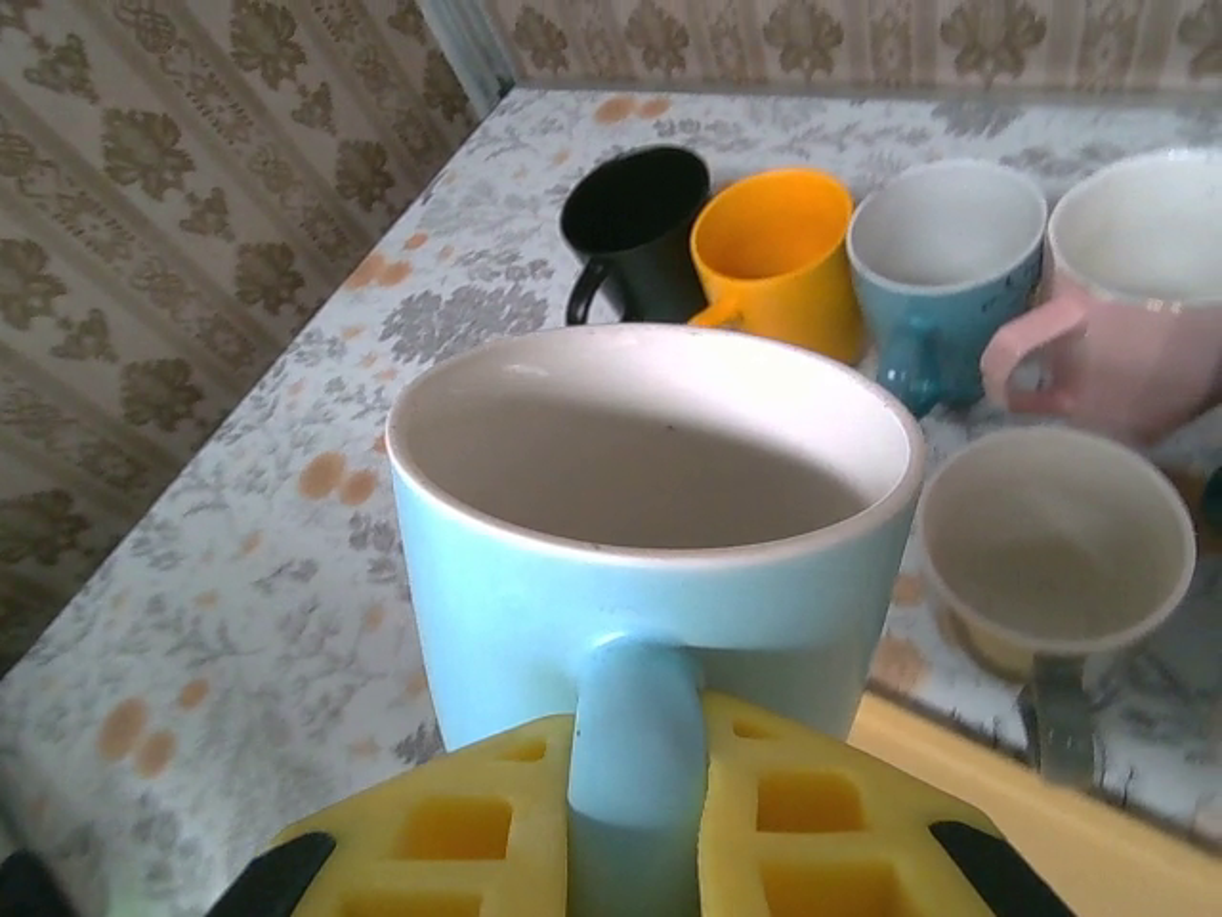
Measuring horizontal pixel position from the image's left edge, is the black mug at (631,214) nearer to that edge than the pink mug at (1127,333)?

yes

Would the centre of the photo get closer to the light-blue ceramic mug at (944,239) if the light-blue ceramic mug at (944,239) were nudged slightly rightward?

no

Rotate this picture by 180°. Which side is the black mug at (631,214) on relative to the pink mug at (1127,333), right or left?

right

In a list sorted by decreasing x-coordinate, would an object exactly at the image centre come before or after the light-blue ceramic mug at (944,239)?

after

